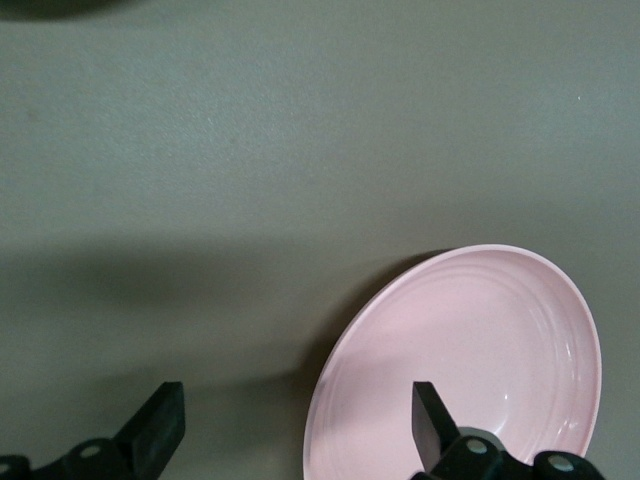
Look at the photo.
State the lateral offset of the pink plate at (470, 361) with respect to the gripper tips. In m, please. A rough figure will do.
0.10 meters right
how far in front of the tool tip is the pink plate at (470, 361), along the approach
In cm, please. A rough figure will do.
7 centimeters
